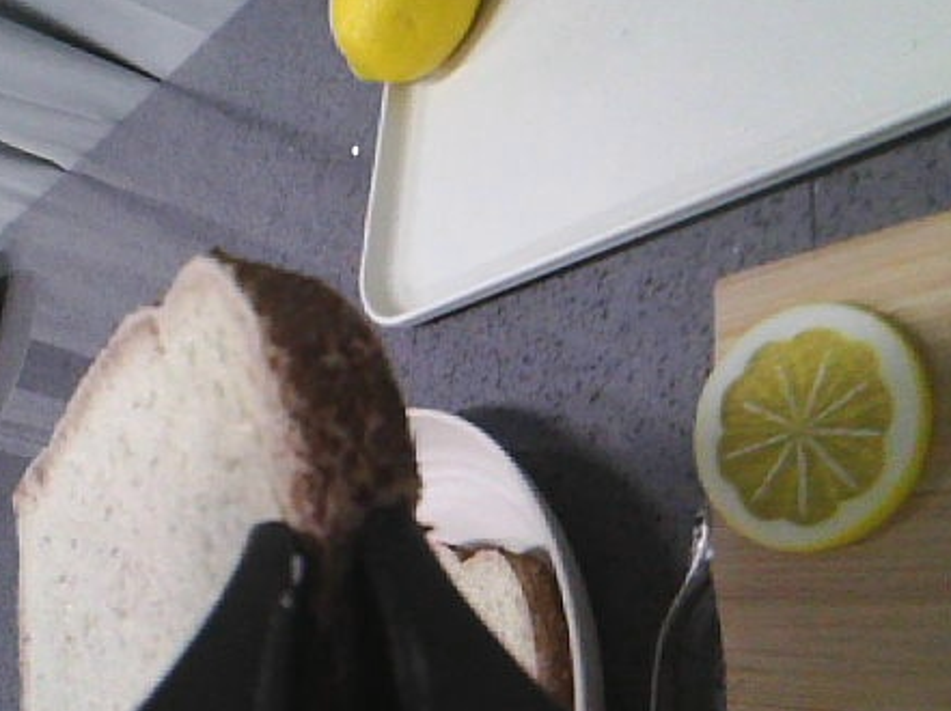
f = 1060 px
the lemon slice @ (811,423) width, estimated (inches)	2
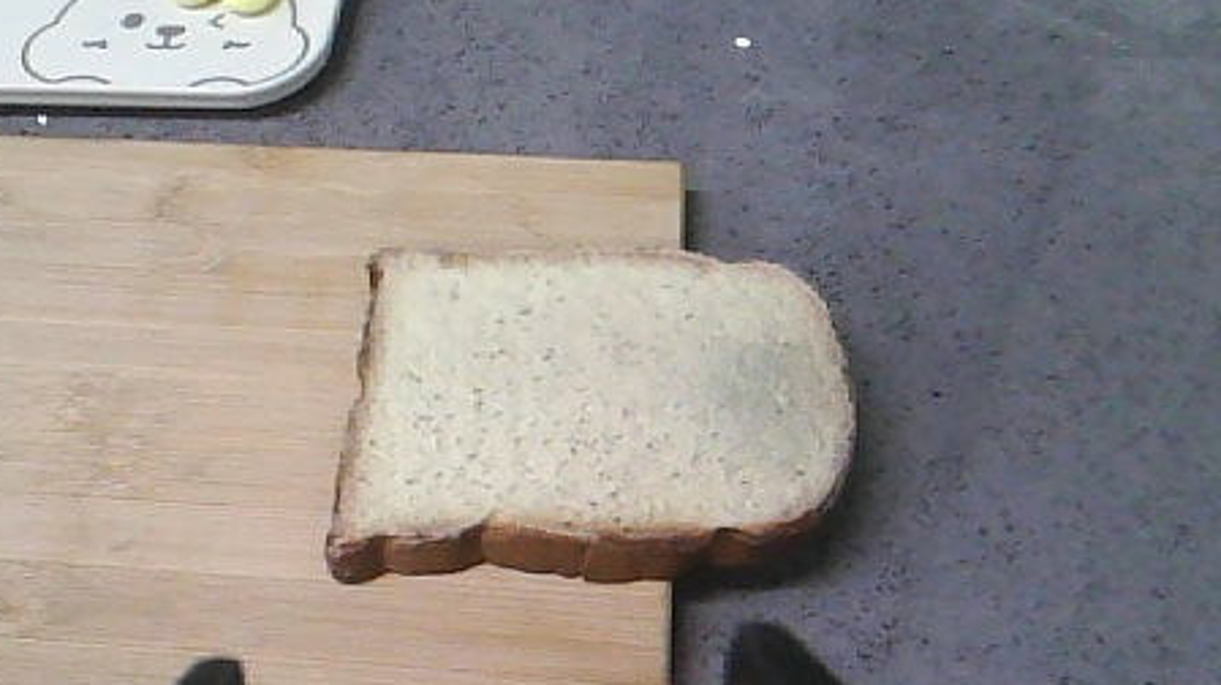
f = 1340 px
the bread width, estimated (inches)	5
